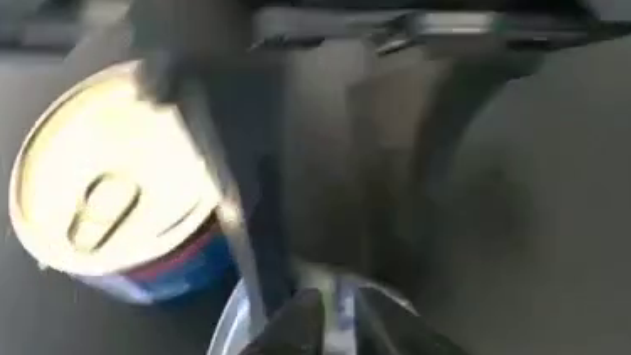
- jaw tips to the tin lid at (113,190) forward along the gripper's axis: 82 millimetres.
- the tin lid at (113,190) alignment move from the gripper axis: Left: 73 millimetres, up: 1 millimetre.
